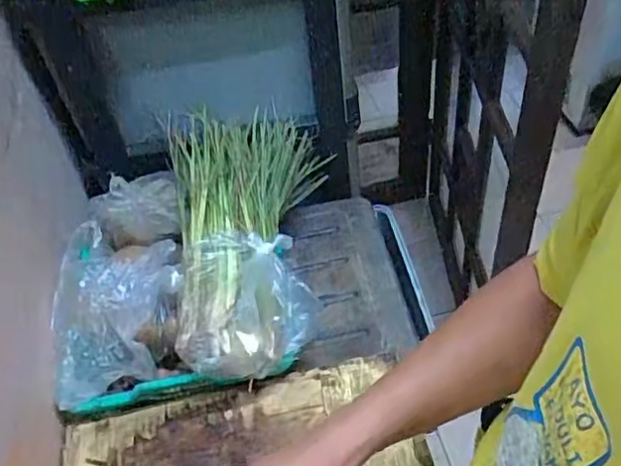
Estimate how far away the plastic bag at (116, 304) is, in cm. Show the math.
Opposite edges: (97, 222), (60, 410)
True span ≈ 26.5 cm
Span in the image = sqrt((97 - 60)^2 + (410 - 222)^2) = 192 px
Focal length ≈ 610 px
Depth = focal length * true span / span in the image = 610 * 26.5 / 192 = 84.2 cm
